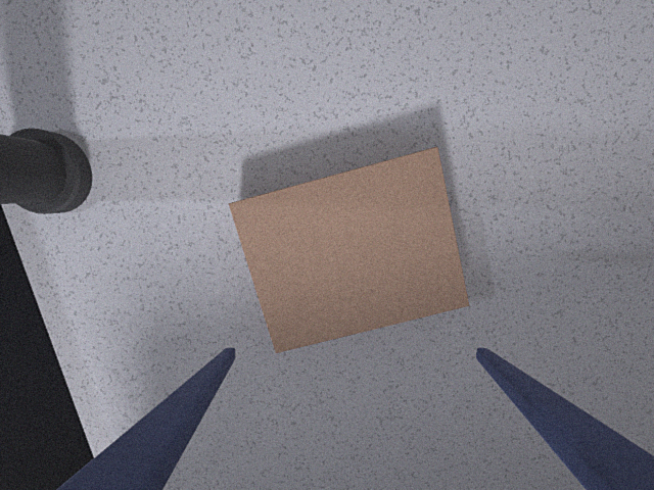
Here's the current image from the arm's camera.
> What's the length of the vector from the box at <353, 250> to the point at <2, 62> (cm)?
approx. 42.3 centimetres
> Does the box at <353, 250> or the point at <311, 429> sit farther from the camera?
the point at <311, 429>
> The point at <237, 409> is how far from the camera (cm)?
approx. 38.7 centimetres
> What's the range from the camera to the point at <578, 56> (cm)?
approx. 31.6 centimetres
